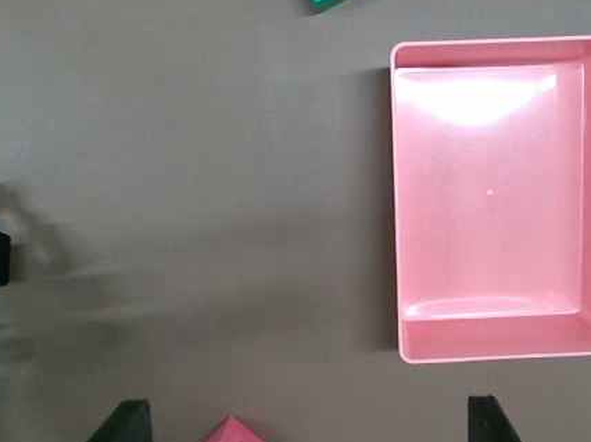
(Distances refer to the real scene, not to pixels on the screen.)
d(the point at (219, 193), the point at (79, 110)): 18.5 cm
measured distance the point at (3, 115) to the point at (326, 247): 40.1 cm
estimated depth of the point at (79, 110): 63.4 cm
the point at (282, 169) z distance from camera: 62.4 cm
